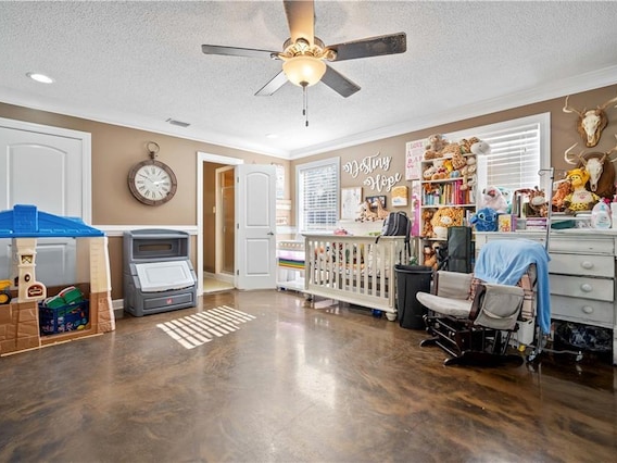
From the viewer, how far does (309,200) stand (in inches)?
225

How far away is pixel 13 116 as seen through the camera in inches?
130

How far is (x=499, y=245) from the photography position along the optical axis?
269 centimetres

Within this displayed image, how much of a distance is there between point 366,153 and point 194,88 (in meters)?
2.60

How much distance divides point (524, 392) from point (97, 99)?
15.5ft

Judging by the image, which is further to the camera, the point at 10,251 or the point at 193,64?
the point at 10,251

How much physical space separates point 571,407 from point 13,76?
509 cm

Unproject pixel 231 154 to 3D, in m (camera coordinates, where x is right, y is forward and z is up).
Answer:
(-1.26, 5.13, 1.25)

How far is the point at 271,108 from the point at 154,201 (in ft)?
6.63

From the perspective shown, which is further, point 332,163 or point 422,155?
point 332,163

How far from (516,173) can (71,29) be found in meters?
4.23

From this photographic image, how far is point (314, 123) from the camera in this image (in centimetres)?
434

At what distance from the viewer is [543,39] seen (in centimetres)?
245

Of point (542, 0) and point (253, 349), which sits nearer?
point (542, 0)

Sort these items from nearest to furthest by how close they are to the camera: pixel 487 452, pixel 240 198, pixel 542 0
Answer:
pixel 487 452
pixel 542 0
pixel 240 198

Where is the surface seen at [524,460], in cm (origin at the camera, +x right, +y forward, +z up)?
(96, 143, -102)

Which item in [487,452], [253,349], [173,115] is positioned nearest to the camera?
[487,452]

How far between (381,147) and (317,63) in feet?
9.10

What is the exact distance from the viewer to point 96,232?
2.98 metres

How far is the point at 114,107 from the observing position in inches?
146

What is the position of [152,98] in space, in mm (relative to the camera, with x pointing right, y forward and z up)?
(-1738, 3464, 1482)

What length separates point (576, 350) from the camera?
9.03ft

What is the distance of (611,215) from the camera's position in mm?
2649
